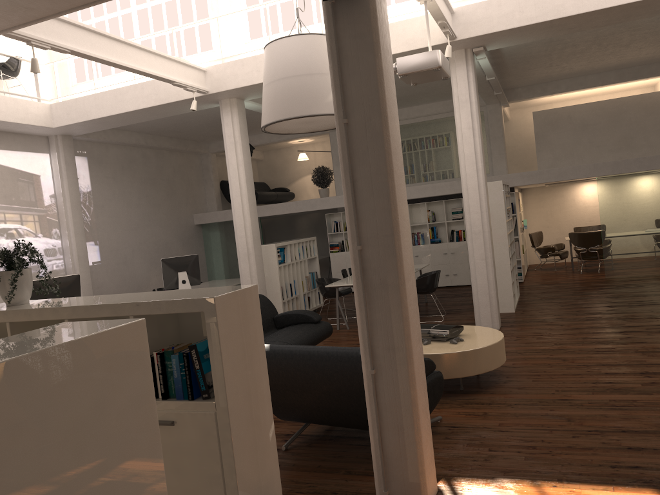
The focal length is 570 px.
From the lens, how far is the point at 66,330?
2711 millimetres

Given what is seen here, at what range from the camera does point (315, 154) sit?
2223 cm

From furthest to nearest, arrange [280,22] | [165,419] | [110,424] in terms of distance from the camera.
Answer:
[280,22]
[165,419]
[110,424]

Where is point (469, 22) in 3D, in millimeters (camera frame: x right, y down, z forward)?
(2257, -3643, 9243)

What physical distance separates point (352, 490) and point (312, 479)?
46 cm

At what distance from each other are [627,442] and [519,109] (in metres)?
16.1

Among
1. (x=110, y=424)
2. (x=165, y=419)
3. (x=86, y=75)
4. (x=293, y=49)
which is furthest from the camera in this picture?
(x=86, y=75)

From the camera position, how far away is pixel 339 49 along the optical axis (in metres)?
4.25

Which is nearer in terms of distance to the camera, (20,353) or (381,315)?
(20,353)

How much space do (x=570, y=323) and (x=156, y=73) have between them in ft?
27.4

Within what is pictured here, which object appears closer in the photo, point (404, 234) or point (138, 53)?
point (404, 234)

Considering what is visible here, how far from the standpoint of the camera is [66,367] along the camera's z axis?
2.36 metres

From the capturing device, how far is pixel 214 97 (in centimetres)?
1150

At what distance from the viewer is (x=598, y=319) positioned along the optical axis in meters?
10.2

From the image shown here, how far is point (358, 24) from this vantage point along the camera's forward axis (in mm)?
4177

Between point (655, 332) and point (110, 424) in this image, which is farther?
point (655, 332)

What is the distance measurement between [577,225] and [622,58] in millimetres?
6826

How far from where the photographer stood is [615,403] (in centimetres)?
613

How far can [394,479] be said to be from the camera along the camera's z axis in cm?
438

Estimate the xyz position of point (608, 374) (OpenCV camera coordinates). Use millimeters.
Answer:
(3476, 1579, 7128)

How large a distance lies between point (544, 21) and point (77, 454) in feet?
29.4

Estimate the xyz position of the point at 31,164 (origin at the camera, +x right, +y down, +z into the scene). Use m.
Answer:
(-6.82, -1.89, 13.07)

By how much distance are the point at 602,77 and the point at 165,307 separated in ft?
48.5
